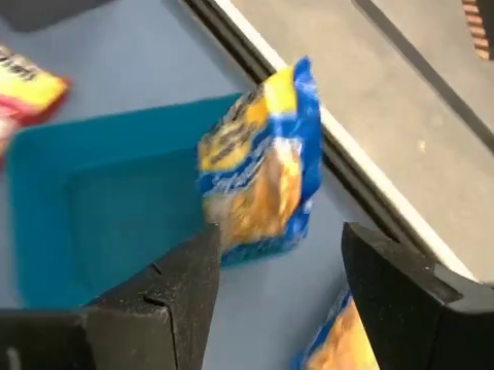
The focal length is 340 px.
If this photo were flipped top-to-bottom, on which side of centre would the blue bin at <85, 206> be: right or left? Answer in JSON. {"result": "left"}
Would the blue bin at <85, 206> get closer to the centre if the camera's view shifted right? Answer in JSON. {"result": "no"}
